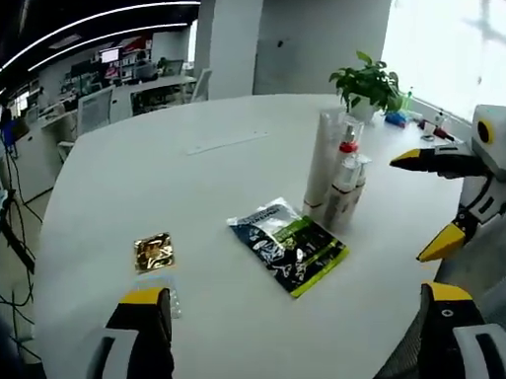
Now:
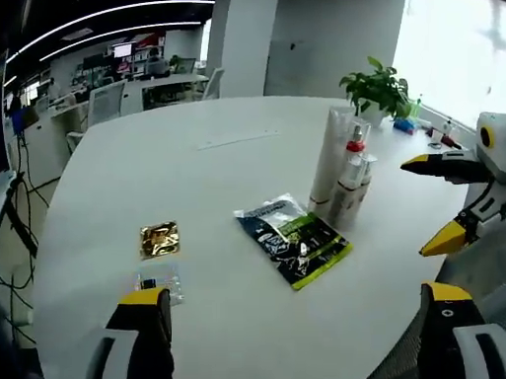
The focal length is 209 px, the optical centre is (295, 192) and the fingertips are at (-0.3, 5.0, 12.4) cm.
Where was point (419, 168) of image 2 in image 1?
[411, 164]
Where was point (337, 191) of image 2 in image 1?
[332, 195]
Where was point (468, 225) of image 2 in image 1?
[467, 228]
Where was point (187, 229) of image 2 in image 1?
[181, 239]
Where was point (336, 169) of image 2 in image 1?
[330, 172]
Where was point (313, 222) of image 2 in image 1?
[308, 226]
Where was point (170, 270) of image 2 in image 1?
[166, 283]
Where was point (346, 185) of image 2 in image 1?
[341, 188]
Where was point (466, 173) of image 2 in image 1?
[459, 167]
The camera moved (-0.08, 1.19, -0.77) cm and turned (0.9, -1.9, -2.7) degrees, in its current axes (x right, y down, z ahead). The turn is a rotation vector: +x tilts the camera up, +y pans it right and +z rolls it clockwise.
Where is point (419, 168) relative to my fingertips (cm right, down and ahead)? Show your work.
Same point in image 1: (411, 164)
Lens distortion: too large to triangulate
Depth ≈ 26.3 cm
Right of the camera ≈ 18.1 cm
Down from the camera ≈ -3.5 cm
From the fingertips = (right, down, depth) − fingertips = (18.1, -3.5, 26.3) − (-0.3, 5.0, 12.4) = (18.4, -8.5, 13.9) cm
Would closing now pinch that exact spot? no
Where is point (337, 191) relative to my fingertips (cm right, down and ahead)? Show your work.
Same point in image 1: (332, 195)
Lens distortion: small
Without the rotation = (332, 195) rotated by (-0.9, 1.9, 2.7) degrees = (339, 200)
Disparity in y = 200 − 191 = 9 px, too small to triangulate
Depth ≈ 30.9 cm
Right of the camera ≈ 6.4 cm
Down from the camera ≈ -0.1 cm
From the fingertips = (right, down, depth) − fingertips = (6.4, -0.1, 30.9) − (-0.3, 5.0, 12.4) = (6.7, -5.1, 18.5) cm
Would closing now pinch that exact spot? no
